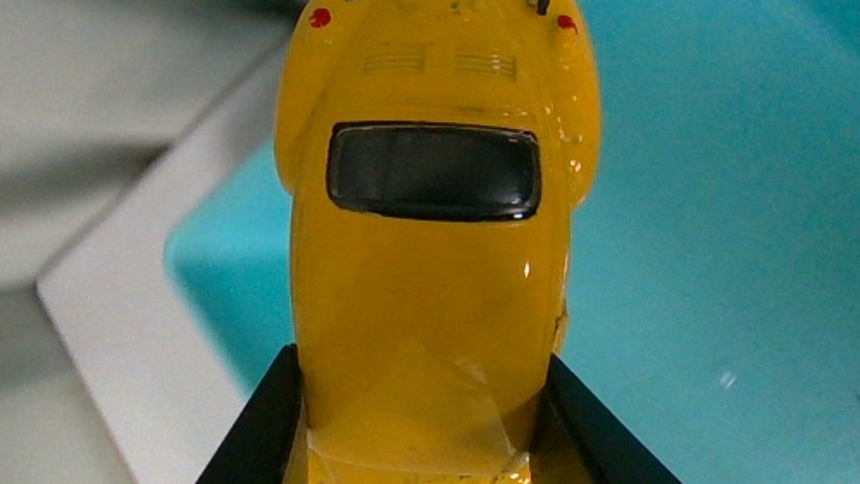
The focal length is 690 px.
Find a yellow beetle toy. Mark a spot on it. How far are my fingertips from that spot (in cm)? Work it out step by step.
Where the fingertips would meet: pixel (402, 354), depth ≈ 10.2 cm
Yellow beetle toy: pixel (430, 254), depth ≈ 8.6 cm
Ahead = object depth - fingertip depth = 8.6 - 10.2 = -1.6 cm
Right of the fingertips ≈ 0.2 cm
Down from the fingertips ≈ -1.6 cm
Total distance = √(ahead² + right² + down²) = √((-1.6)² + 0.2² + (-1.6)²) = 2.3 cm
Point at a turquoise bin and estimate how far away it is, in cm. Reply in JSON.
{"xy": [722, 183], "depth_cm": 26.3}
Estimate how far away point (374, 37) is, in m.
0.09
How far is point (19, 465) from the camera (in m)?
0.33
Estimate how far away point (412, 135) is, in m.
0.09
